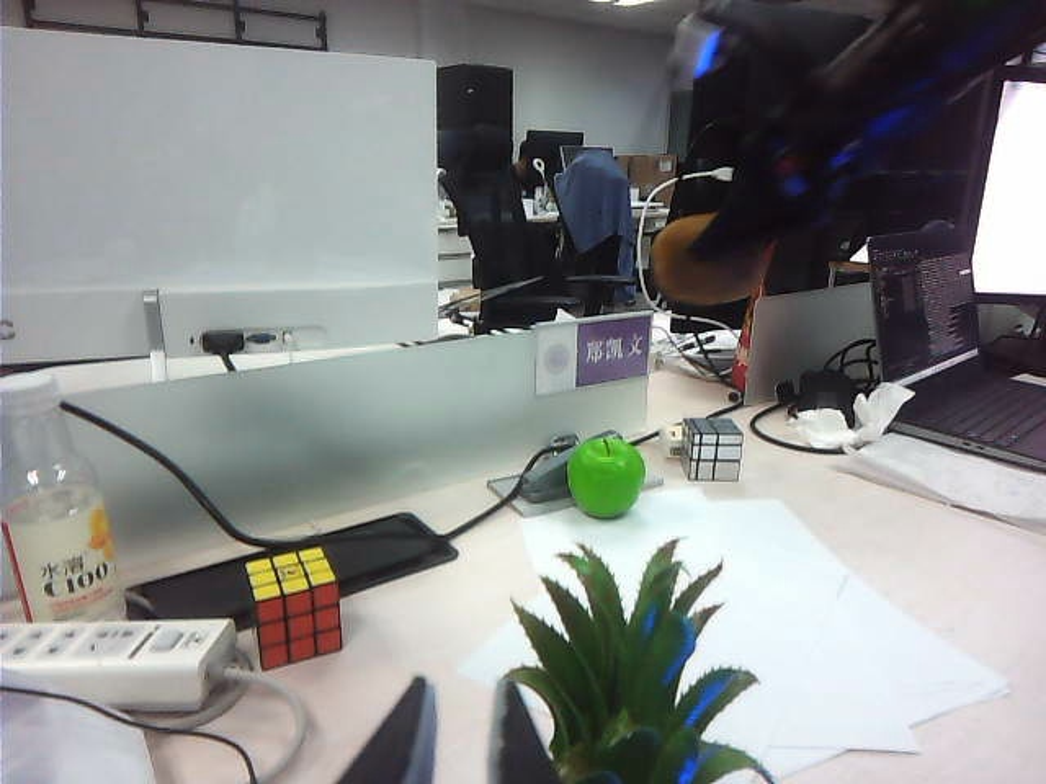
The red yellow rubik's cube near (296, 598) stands 5.9 centimeters high.
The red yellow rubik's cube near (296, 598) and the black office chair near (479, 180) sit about 226.9 centimeters from each other.
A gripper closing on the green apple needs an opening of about 7.7 centimeters.
